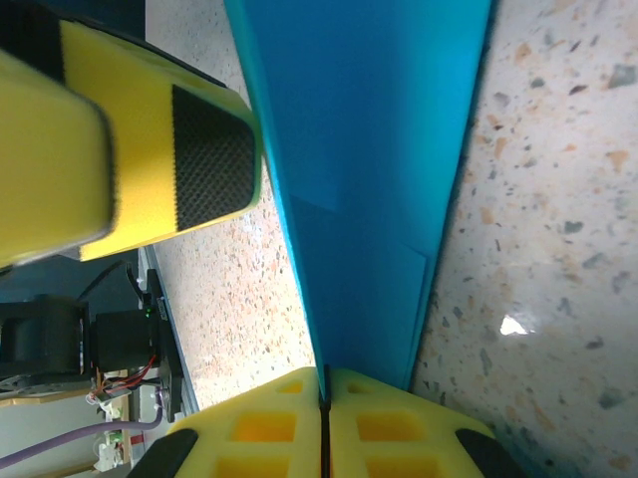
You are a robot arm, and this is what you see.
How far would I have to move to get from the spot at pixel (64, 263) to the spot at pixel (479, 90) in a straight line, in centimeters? Close to 74.9 cm.
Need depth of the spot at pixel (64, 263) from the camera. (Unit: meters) 0.654 m or so.
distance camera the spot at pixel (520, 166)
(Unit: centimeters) Estimated at 6.2 cm.
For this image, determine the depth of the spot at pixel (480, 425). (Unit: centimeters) The depth is 6.3 cm.
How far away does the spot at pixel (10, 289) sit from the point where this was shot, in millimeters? The camera is 630 mm from the spot at pixel (10, 289).
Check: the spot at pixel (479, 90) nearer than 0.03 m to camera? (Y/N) N.
